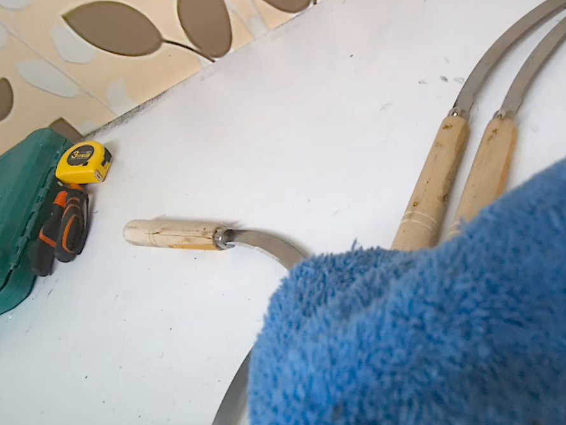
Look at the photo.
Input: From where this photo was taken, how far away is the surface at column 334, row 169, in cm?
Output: Around 36.5 cm
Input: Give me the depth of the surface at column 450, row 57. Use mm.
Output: Around 360 mm
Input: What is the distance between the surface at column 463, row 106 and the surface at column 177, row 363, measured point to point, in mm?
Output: Around 285 mm
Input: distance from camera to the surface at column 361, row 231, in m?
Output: Around 0.308 m
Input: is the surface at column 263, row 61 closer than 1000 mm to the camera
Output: Yep
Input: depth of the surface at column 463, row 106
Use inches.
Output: Around 12.1 in
